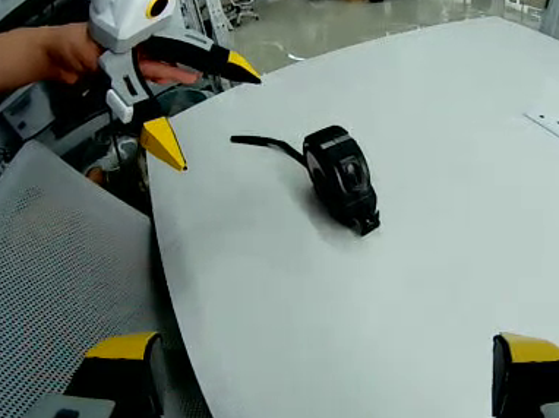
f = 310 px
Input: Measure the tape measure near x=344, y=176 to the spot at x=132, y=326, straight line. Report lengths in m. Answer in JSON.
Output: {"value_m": 0.263}
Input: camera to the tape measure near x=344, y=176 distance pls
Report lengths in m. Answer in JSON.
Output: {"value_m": 0.289}
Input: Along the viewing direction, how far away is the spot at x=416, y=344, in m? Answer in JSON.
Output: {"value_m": 0.222}
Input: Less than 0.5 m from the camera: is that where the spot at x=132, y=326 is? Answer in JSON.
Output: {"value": true}
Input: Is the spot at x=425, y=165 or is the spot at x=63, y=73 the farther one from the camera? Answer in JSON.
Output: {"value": "spot at x=425, y=165"}
